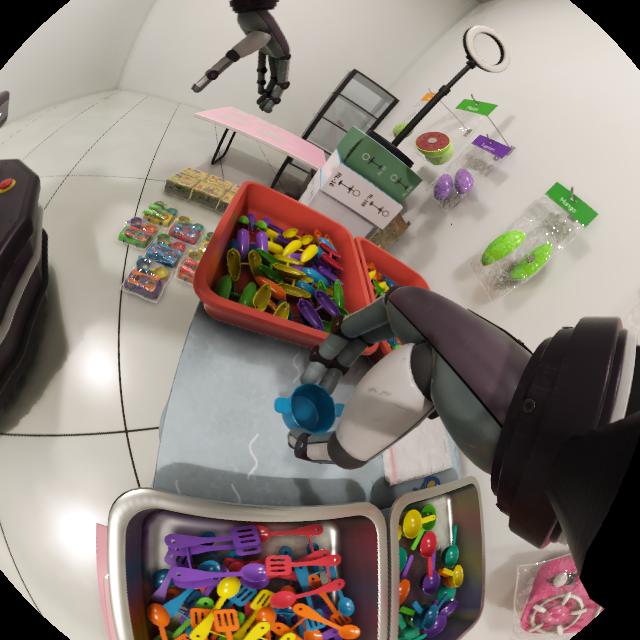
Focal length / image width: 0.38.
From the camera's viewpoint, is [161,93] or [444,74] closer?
[444,74]

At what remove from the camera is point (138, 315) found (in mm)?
450

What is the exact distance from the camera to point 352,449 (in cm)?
9.1

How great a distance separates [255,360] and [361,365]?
0.526 ft

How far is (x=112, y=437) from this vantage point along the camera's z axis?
29.4cm

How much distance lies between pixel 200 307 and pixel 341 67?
2.397 metres

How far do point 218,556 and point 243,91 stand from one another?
2.637 meters

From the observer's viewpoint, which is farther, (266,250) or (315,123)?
(315,123)

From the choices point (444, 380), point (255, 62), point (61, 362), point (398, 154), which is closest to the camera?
point (444, 380)

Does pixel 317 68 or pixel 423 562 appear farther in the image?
pixel 317 68

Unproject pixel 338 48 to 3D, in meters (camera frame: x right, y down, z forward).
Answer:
(0.155, -2.279, 1.127)

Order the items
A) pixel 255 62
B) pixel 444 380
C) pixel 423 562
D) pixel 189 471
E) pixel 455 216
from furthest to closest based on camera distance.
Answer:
pixel 255 62, pixel 455 216, pixel 423 562, pixel 189 471, pixel 444 380

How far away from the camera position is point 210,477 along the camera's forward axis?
164mm

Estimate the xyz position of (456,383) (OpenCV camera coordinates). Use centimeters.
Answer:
(3.9, 1.8, 6.0)

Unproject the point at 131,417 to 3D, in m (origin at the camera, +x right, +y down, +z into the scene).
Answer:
(-0.354, 0.183, 0.338)

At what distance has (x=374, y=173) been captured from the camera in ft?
1.798

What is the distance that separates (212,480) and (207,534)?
0.050 meters

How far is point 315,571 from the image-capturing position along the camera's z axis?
14.2 cm

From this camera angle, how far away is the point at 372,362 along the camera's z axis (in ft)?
1.161

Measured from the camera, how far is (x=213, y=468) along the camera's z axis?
170mm

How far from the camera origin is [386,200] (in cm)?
59.1

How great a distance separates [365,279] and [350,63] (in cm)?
229.5

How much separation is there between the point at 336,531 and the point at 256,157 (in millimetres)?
1765
